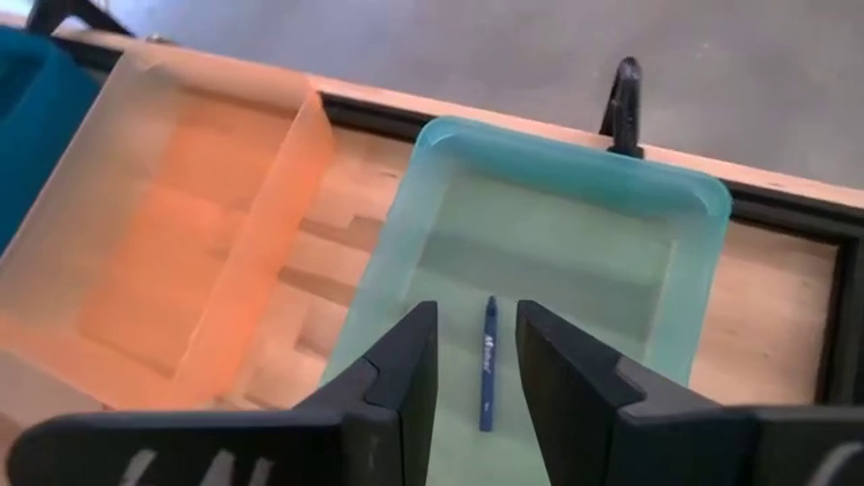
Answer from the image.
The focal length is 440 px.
how do i move the hand so it points straight at the dark blue crayon @ (488, 365), left/right and up/down
I need it in centimetres. Answer: 2.1 cm to the right, then 12.5 cm down
find the forward offset of the dark blue crayon @ (488, 365) from the fingertips along the tool axis
I need it in centimetres. Answer: approximately 15.2 cm
